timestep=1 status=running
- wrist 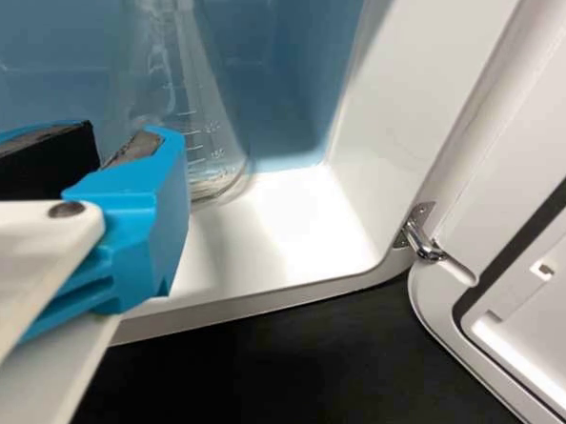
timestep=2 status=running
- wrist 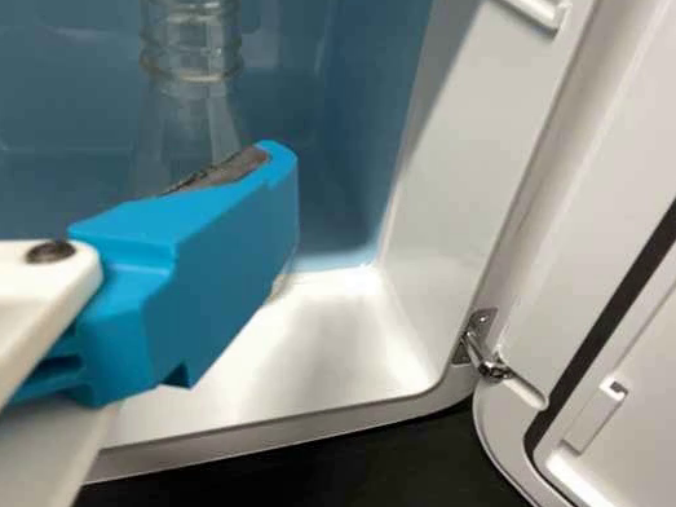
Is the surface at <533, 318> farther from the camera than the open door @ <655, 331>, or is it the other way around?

surface at <533, 318>

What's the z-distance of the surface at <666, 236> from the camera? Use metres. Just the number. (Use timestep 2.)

0.157

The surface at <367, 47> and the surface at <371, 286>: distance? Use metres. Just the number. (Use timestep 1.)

0.129

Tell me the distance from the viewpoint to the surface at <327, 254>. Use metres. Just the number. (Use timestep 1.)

0.221

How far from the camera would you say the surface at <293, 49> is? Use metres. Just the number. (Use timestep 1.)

0.285

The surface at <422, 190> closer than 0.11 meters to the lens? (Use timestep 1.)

no

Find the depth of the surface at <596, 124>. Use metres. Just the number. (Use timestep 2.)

0.164

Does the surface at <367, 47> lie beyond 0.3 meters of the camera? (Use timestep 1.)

no

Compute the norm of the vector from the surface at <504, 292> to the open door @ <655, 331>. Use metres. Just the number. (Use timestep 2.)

0.054

